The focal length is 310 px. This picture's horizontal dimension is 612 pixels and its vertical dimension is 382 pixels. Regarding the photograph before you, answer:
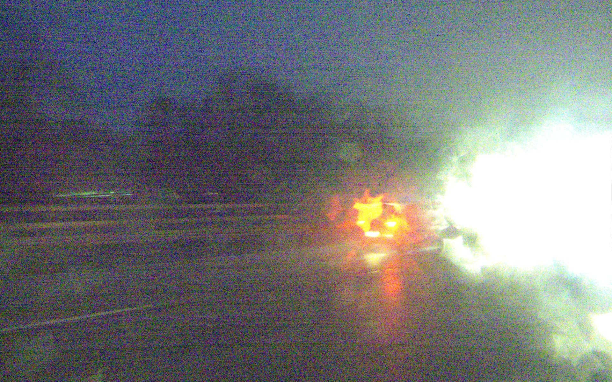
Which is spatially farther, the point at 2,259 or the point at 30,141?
the point at 30,141

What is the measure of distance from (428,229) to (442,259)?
2277mm

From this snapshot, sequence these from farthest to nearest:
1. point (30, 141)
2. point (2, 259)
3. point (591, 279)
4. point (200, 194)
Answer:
point (200, 194), point (30, 141), point (2, 259), point (591, 279)

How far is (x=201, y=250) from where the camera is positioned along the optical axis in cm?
951

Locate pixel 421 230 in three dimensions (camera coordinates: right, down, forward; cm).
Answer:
(341, 108, 948)

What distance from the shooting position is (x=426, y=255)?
8035mm

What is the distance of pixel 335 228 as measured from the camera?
8.64 m

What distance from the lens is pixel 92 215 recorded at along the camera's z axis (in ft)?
33.3

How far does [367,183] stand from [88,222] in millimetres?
40252

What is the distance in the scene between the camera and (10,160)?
28.8 meters

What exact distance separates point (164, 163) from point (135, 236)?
52.0 meters

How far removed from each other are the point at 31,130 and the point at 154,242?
30.4 m

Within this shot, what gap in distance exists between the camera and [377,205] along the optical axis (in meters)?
8.81

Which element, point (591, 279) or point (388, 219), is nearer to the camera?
point (591, 279)

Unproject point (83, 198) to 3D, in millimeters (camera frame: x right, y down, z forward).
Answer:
(-6943, 146, 9678)

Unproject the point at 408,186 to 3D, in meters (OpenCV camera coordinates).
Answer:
(15.88, -1.05, 50.00)

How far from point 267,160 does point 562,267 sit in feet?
124

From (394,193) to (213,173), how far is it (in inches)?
1058

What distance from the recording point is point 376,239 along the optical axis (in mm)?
8462

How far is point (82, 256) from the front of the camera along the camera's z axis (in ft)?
27.4

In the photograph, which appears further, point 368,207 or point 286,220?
point 286,220

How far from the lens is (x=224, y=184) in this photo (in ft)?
141

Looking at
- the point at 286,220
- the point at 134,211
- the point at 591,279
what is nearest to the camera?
the point at 591,279
